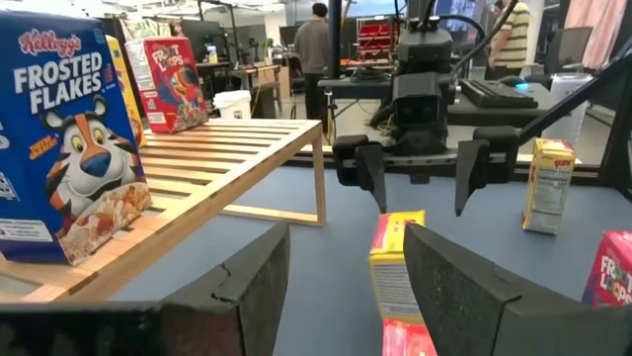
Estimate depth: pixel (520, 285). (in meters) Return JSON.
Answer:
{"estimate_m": 0.064}
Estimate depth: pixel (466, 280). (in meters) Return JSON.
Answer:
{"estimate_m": 0.069}
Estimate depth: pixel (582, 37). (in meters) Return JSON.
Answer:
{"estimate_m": 3.793}
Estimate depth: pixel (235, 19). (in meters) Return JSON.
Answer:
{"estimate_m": 4.745}
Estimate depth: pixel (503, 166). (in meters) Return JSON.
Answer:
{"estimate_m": 0.324}
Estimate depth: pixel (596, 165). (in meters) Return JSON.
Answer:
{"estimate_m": 0.611}
